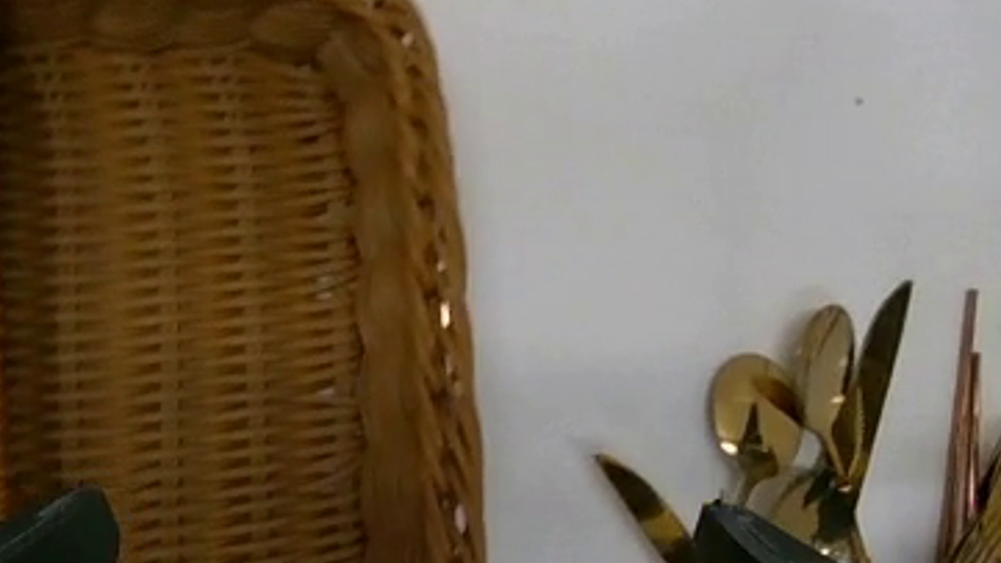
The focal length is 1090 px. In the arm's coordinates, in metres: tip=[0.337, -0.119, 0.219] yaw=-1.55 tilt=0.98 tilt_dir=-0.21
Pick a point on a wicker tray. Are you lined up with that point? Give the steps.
Wicker tray: at (414, 361)
Spot straight below the gripper: (211, 486)
Offset right in the image ~ 0.050 m
Offset up in the image ~ 0.037 m
Image right, in the arm's axes = (cos(yaw), sin(yaw)) = (cos(-1.55), sin(-1.55)) = (0.021, -1.000)
Image up, in the arm's axes = (-sin(yaw), cos(yaw)) = (1.000, 0.021)
Move = offset right * image right + offset up * image up = 0.050 * (0.021, -1.000) + 0.037 * (1.000, 0.021) = (0.038, -0.049) m
Target = tip + move = (0.337, -0.119) + (0.038, -0.049) = (0.375, -0.168) m
Length of the move = sqrt(0.038**2 + (-0.049)**2) = 0.062 m
Lined up (within 0.02 m)? 0.062 >= 0.02, so no
